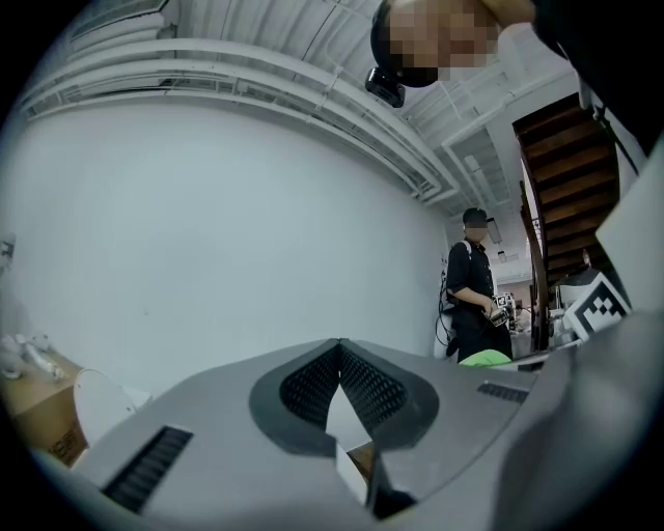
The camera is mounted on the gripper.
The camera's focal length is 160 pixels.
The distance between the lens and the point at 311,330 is 0.833 m.
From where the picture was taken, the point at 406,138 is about 1.070 m away.
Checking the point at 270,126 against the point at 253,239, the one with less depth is the point at 253,239.
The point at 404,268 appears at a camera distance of 1.370 m.
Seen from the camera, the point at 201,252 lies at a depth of 0.630 m.
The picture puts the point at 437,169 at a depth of 1.336 m.
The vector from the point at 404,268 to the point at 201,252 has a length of 1.490 m.
